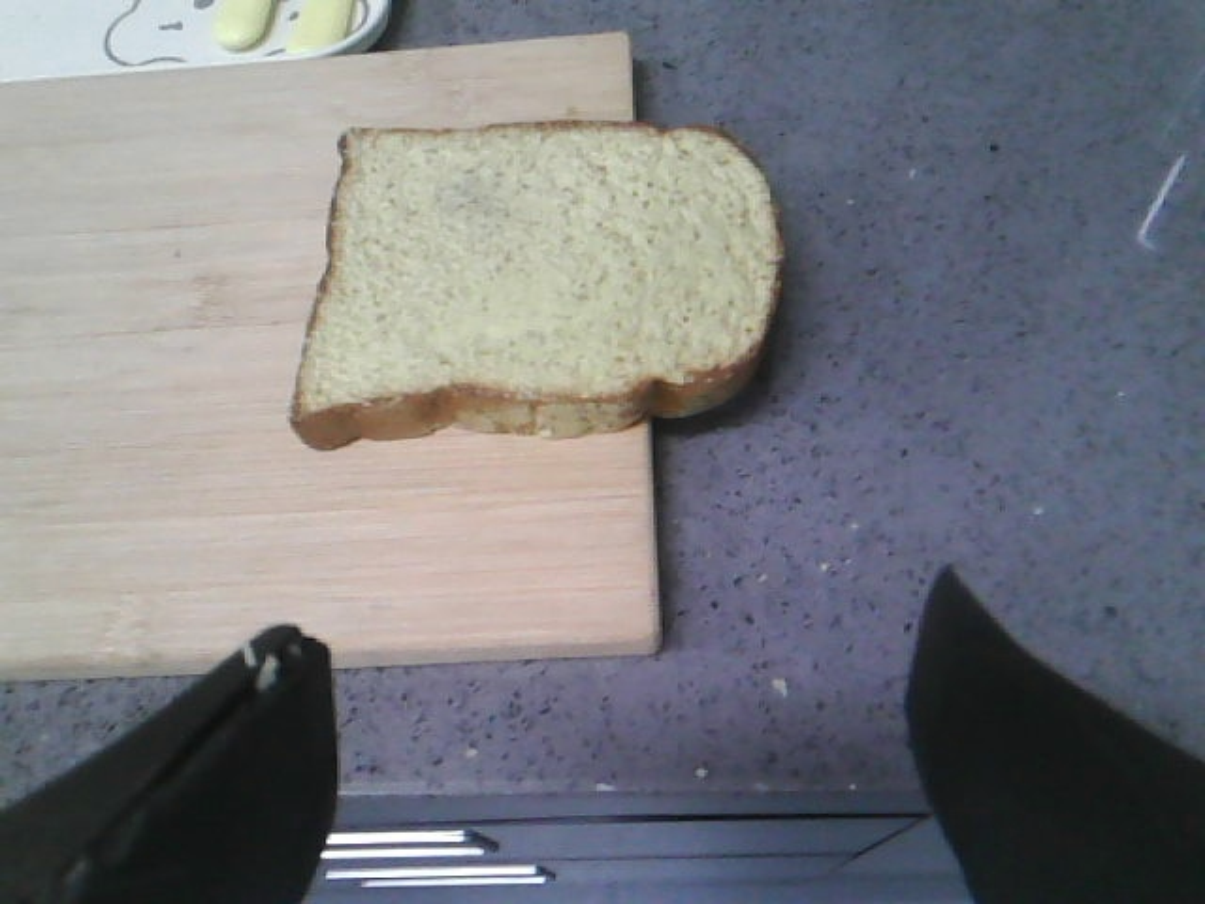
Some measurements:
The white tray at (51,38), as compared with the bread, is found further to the left in the image.
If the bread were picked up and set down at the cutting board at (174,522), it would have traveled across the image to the left.
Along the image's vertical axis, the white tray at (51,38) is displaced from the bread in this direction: up.
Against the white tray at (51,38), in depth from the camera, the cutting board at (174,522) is closer.
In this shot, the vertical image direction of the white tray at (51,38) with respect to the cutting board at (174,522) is up.
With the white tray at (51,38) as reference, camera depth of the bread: closer.
